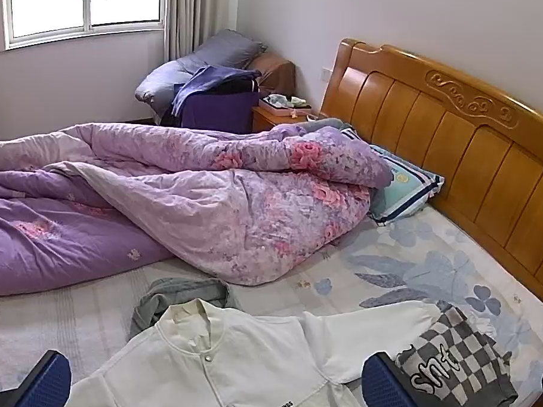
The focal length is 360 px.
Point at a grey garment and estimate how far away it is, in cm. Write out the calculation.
Location: (181, 298)
Opposite edges: (133, 313), (224, 283)
Apparent size = √((224 − 133)² + (313 − 283)²) = 96 px
Actual size ≈ 25.3 cm
Distance = focal length × actual size / apparent size = 360 × 25.3 / 96 = 94.9 cm
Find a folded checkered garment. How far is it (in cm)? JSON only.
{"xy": [461, 370], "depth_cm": 65.4}
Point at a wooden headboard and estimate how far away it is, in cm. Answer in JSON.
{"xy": [485, 167], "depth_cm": 111.9}
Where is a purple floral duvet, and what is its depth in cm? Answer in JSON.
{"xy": [157, 203], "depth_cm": 101.5}
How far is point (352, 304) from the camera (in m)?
0.976
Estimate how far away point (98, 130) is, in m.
1.389
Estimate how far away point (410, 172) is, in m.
1.399
